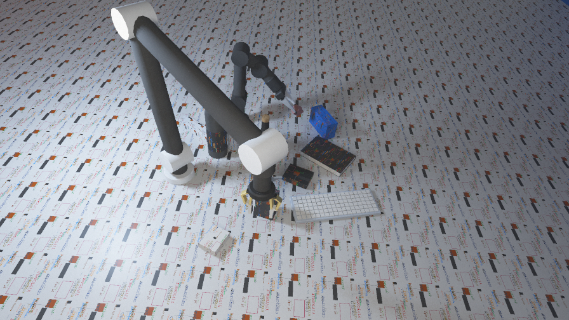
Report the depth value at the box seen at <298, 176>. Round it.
5 feet
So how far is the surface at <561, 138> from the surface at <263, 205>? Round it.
6 feet
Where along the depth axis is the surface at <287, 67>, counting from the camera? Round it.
7 feet
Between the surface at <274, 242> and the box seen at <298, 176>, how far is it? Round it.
1 foot
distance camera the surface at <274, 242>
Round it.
4 feet
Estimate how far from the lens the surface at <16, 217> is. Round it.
4 feet
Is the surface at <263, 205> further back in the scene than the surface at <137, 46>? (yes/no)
yes
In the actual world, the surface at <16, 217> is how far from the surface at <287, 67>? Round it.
5 feet
